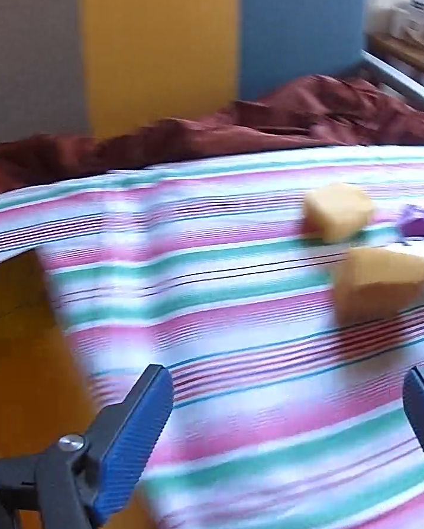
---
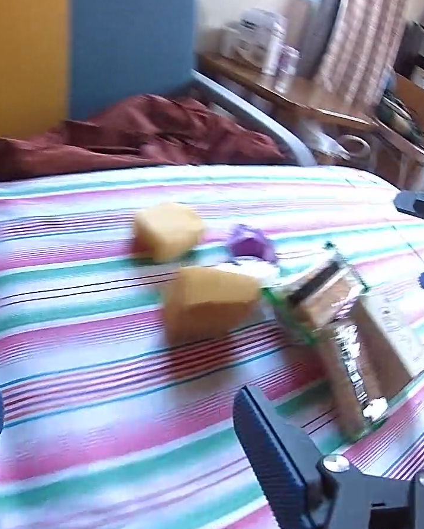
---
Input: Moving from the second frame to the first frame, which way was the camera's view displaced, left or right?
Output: Left.
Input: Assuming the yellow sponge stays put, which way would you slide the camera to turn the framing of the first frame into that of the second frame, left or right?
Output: Right.
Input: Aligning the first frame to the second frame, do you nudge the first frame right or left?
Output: Left.
